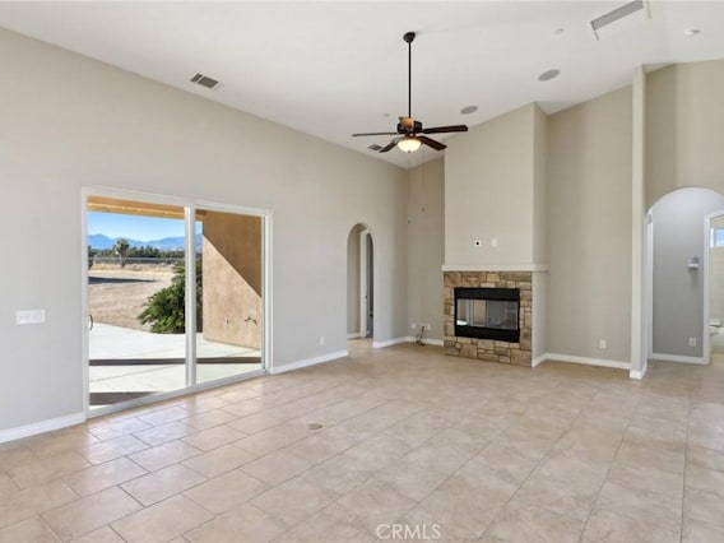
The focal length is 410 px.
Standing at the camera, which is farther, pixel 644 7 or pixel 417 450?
pixel 644 7

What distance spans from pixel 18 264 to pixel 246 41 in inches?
119

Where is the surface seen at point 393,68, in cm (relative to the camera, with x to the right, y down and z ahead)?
(37, -242, 487)

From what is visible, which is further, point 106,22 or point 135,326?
point 135,326

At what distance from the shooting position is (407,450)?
3.52 meters

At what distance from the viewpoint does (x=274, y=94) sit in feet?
17.4

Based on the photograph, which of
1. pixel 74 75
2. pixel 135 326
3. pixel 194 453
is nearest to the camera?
pixel 194 453

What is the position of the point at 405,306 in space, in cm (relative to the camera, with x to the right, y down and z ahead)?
(96, 77, 891)

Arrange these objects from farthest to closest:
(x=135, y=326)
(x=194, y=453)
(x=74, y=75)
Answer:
1. (x=135, y=326)
2. (x=74, y=75)
3. (x=194, y=453)

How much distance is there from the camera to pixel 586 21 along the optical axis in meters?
4.42

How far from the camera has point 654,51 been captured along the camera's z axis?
17.6 ft

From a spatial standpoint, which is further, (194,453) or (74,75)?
(74,75)

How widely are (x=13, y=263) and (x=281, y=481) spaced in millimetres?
3149

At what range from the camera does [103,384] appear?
4694mm

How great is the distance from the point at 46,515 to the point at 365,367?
441cm

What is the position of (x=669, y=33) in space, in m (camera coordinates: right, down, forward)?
(3.75, -2.89, 4.94)

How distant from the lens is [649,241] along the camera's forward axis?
21.3ft

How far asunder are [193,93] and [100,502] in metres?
4.45

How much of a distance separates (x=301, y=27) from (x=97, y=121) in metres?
2.34

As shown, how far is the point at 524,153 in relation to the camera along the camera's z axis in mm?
6608

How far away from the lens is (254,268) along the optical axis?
6213 mm

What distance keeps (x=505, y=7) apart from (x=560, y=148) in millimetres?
3583

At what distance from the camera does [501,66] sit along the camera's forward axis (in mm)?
5193
